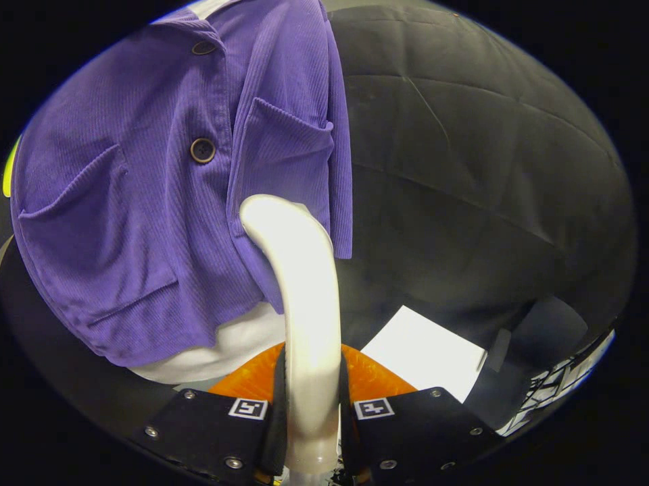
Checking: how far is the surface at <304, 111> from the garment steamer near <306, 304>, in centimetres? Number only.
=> 19
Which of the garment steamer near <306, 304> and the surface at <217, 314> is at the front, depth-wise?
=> garment steamer near <306, 304>
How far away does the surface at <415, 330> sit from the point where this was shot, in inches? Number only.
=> 23
